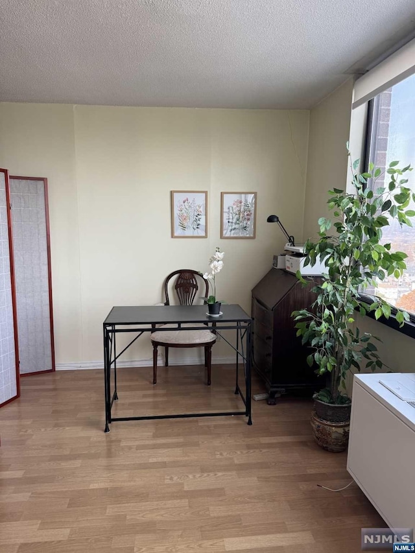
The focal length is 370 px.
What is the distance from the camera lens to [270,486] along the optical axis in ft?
6.91

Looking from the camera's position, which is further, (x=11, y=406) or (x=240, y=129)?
(x=240, y=129)

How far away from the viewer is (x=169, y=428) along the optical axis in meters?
2.70

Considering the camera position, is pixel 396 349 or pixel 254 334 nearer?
pixel 396 349

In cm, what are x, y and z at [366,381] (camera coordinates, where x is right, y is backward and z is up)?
(82, -193, -54)

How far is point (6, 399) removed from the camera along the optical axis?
304 centimetres

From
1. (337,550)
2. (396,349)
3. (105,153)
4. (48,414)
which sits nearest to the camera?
(337,550)

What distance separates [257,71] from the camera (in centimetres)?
275

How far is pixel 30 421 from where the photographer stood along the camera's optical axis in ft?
9.16

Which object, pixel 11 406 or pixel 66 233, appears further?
pixel 66 233

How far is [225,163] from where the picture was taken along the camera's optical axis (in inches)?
147

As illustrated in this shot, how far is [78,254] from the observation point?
145 inches

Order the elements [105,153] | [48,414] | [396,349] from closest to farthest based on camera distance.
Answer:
1. [396,349]
2. [48,414]
3. [105,153]

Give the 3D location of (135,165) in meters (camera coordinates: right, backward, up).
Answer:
(-0.71, -3.64, 1.08)

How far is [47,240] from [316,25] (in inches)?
111

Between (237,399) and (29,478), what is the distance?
1.64 m

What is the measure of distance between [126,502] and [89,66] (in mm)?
2808

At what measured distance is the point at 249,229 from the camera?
3838 millimetres

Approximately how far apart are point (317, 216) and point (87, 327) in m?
2.51

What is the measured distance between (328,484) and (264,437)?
1.82 feet

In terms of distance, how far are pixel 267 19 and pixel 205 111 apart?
1.63 m

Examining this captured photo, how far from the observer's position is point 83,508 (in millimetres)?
1941

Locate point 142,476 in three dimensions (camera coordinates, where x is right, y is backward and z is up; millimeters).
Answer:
(-382, -2186, -1175)
